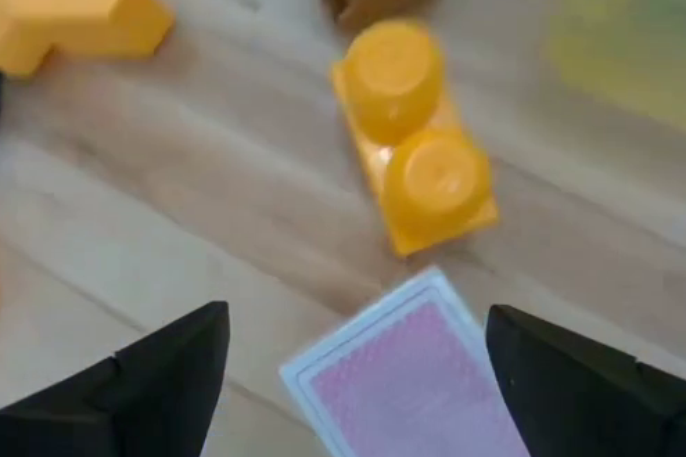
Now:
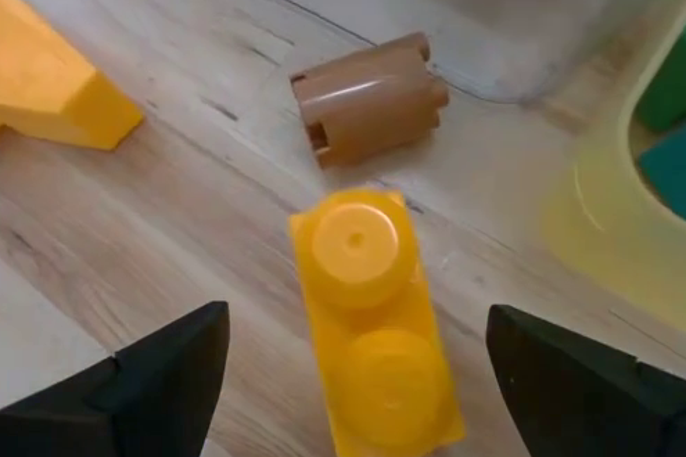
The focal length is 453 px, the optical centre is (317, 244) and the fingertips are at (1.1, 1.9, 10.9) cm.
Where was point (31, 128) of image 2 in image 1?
[78, 43]
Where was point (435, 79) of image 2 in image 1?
out of view
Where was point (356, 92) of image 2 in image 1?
out of view
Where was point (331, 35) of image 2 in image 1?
out of view
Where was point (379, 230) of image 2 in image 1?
[413, 48]
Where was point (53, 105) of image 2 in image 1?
[101, 11]
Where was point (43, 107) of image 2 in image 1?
[92, 14]
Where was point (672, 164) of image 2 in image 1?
out of view
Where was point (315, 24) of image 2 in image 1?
out of view
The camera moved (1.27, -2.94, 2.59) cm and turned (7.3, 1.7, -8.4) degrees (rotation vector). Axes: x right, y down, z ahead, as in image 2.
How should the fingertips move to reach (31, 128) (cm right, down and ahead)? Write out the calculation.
Same point in image 1: (78, 43)
Lens distortion: small
Corrected for the turn = (78, 43) rotated by (-7.3, -1.7, 8.4) degrees = (100, 74)
Disparity in x = 100 - 31 = 69 px
Pixels from centre = 100 - 317 = -217 px
Depth = (focal length · move right - pixels from centre · move ahead) / disparity = (453 · 1.27 - (-217) · 2.59) / 69 = (575.31 - (-562.03)) / 69 = 1137.34 / 69 = 16.5 cm
Right of the camera ≈ -10.6 cm
Down from the camera ≈ -4.3 cm
Offset = (right, down, depth) - fingertips = (-10.6, -4.3, 16.5) - (1.1, 1.9, 10.9) = (-11.7, -6.2, 5.6) cm
If I closed now, would that point be between the fingertips? no
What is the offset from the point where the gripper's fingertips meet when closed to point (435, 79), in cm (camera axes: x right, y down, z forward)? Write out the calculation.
Same point in image 1: out of view, so can't triangulate
Depth by eye ≈ 13.3 cm
Right of the camera = (x - centre x) · depth / focal length = (435 - 317) · 13.3 / 453 = 3.5 cm
Down from the camera = (y - centre y) · depth / focal length = (79 - 244) · 13.3 / 453 = -4.8 cm
Offset = (right, down, depth) - fingertips = (3.5, -4.8, 13.3) - (1.1, 1.9, 10.9) = (2.4, -6.7, 2.4) cm
If I closed now, would that point be between the fingertips? no
